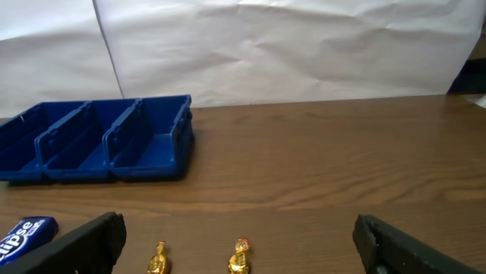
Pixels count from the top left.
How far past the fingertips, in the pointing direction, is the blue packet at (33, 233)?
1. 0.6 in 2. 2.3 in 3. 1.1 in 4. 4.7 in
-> 4
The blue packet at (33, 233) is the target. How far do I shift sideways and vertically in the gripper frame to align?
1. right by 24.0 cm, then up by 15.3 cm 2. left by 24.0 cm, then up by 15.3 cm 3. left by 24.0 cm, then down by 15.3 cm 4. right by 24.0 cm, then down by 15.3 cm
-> 3
